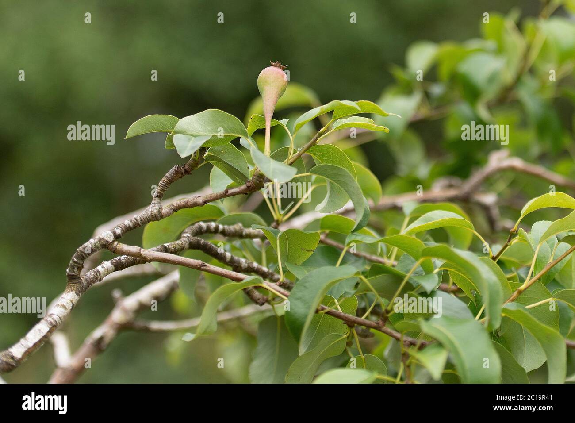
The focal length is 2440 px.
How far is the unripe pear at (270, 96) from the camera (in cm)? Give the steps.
Opposite edges: (269, 66), (269, 155)
Actual size ≈ 5.2 cm
Size in the image = 155 - 66 = 89 px
Depth = focal length * actual size / size in the image = 2440 * 5.2 / 89 = 142.6 cm
